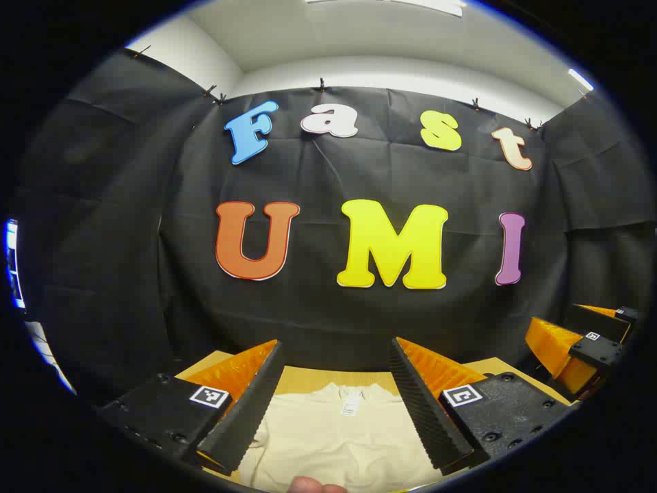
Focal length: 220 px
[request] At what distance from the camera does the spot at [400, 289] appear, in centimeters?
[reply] 61.1 centimeters
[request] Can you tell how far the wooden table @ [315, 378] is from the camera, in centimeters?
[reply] 53.5 centimeters
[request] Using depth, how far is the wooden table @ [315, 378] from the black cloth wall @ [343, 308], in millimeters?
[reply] 261 millimeters
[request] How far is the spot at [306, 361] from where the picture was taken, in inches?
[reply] 24.2 inches
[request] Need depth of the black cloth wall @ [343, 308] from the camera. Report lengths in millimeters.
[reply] 619 millimeters
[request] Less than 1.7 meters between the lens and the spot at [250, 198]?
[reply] yes
